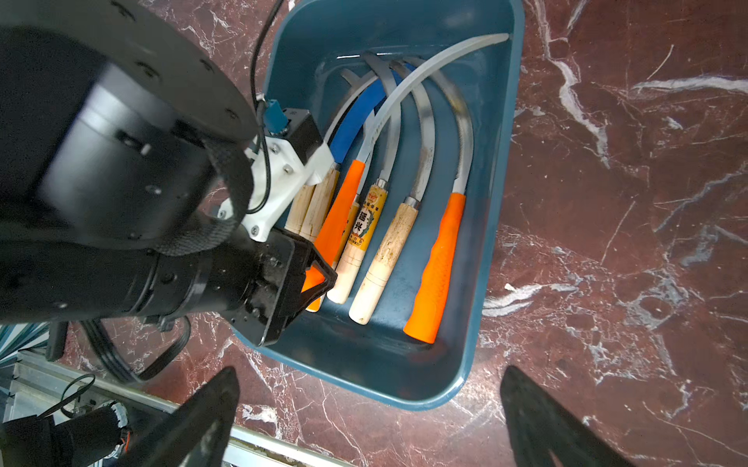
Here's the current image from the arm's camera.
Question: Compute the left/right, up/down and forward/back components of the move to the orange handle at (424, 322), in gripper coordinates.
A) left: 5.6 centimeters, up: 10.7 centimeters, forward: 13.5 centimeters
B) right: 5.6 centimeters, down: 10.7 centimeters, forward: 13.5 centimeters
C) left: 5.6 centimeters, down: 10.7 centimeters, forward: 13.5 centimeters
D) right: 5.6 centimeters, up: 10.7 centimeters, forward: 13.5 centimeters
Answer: B)

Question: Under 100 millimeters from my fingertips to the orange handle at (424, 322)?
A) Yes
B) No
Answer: B)

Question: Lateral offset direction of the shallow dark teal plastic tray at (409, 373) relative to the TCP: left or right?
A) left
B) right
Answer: B)

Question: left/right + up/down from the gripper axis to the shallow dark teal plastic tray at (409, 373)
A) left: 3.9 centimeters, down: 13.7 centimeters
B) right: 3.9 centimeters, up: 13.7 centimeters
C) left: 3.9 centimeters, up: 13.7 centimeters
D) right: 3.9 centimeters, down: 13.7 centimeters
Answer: D)

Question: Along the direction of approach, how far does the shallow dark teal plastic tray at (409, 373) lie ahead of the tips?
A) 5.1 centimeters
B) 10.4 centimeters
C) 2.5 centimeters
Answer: B)

